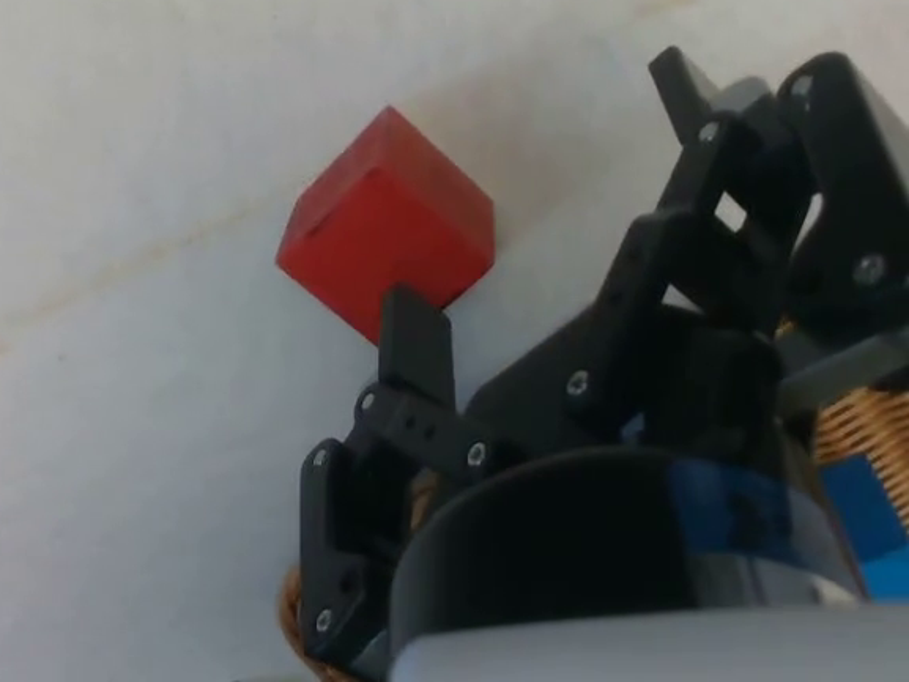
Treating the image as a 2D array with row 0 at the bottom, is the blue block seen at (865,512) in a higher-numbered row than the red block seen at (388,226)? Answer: No.
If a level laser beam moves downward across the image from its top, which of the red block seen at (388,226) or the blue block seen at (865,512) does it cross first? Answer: The red block.
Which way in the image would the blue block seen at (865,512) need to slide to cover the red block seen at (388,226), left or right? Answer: Left.
